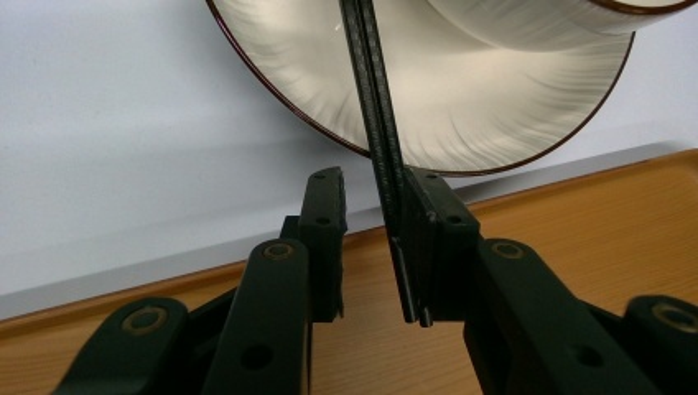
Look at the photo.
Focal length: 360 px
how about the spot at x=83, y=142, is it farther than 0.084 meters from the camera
Yep.
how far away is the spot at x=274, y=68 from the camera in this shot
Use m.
0.120 meters.
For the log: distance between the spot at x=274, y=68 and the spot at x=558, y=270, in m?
0.153 meters.
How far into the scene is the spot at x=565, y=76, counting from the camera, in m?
0.152 meters.
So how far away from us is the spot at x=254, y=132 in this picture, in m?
0.136 meters.
